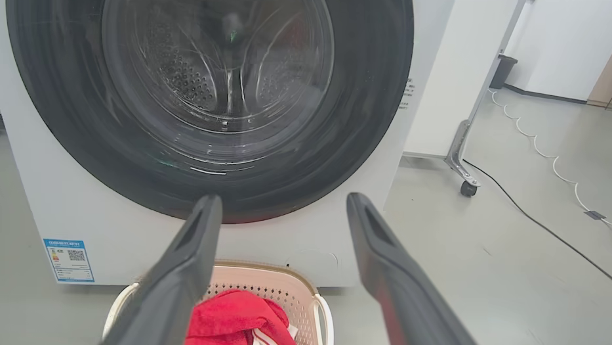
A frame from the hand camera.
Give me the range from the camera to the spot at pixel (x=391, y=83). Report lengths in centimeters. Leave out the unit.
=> 33.5
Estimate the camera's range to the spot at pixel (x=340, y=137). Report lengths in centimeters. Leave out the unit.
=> 36.9
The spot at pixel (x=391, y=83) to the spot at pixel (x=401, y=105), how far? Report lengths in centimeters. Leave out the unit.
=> 5.7
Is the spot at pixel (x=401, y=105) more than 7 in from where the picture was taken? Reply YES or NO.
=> YES
